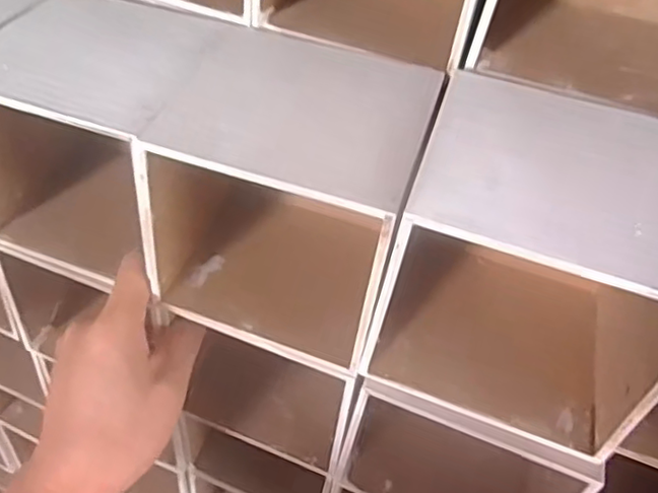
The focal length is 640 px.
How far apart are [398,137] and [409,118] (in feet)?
0.051

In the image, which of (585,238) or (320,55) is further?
(320,55)

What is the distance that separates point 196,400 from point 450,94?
0.815 ft

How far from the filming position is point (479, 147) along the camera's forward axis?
0.873 ft

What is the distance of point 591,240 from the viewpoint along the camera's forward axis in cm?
23.6

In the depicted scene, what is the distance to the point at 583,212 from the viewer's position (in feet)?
0.798

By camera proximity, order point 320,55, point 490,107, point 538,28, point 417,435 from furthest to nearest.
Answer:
point 417,435 > point 538,28 > point 320,55 > point 490,107

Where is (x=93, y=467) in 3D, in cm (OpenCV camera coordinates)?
(-11.0, 10.1, 29.9)

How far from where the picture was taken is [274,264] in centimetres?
35.8

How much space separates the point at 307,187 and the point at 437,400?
0.131 metres

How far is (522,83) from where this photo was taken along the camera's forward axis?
311 millimetres

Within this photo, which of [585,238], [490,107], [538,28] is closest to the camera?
[585,238]

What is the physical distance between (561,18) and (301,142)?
19.2 centimetres

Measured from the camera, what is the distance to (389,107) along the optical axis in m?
0.286

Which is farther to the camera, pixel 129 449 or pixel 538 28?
pixel 538 28

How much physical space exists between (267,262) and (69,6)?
7.15 inches

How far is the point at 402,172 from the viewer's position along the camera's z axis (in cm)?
25.3

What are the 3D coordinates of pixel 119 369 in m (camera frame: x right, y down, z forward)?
(-0.101, 0.058, 0.306)

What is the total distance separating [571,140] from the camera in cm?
27.1

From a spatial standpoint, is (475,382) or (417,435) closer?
(475,382)

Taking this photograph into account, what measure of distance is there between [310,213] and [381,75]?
0.101m

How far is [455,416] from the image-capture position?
12.45 inches

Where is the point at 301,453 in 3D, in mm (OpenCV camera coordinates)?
(-19, 127, 410)
